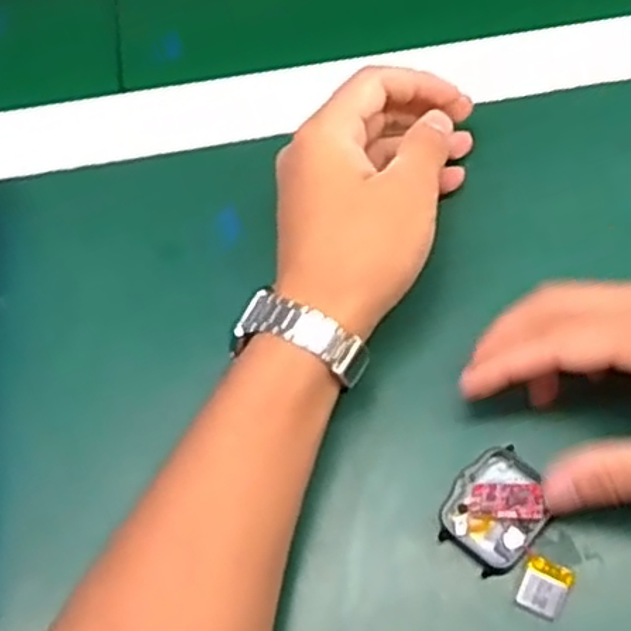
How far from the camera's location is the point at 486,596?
0.36 metres

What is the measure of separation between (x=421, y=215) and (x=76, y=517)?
0.698 feet

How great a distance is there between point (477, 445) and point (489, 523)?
0.04m

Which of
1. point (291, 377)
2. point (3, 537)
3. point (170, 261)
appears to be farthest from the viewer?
point (170, 261)

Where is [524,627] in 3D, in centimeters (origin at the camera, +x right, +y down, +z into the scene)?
(8.4, 12.5, 35.5)

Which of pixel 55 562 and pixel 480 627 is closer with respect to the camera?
pixel 480 627

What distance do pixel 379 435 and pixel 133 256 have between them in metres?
0.16

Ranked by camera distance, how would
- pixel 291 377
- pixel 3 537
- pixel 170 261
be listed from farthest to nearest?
pixel 170 261
pixel 3 537
pixel 291 377

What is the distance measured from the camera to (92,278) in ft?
1.47

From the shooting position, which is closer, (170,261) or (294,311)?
(294,311)

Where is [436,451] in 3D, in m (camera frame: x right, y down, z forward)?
(0.053, 0.059, 0.388)

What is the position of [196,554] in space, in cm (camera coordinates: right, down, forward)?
(-4.1, 8.5, 32.4)

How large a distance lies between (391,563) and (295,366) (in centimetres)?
9.6

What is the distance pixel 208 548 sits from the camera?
325mm

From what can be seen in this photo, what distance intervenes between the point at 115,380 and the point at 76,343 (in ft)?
0.08

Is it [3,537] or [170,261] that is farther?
[170,261]

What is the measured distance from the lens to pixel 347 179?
14.28 inches

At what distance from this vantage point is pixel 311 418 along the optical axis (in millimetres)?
353

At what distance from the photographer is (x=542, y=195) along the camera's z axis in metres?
0.43

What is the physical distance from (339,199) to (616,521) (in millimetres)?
177

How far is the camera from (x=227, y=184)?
460 mm

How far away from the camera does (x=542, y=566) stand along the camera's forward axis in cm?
35.3

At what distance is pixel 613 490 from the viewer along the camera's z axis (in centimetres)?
32.8
